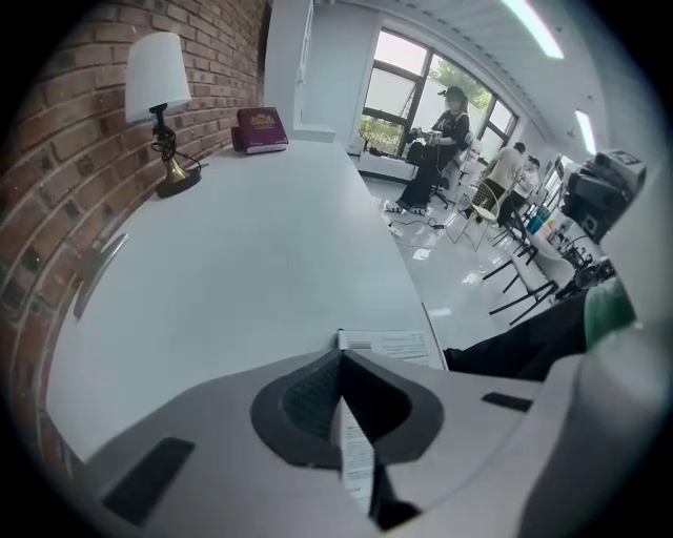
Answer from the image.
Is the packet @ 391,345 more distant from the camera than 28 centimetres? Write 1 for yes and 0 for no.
0
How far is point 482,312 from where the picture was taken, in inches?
Roughly 43.7 inches from the viewpoint.
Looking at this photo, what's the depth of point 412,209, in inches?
76.8 inches, roughly.
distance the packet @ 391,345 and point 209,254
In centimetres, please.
Just about 25.7 centimetres.
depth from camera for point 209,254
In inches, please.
Point 209,254 sits about 7.1 inches away.
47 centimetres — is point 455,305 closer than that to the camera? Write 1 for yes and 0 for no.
0
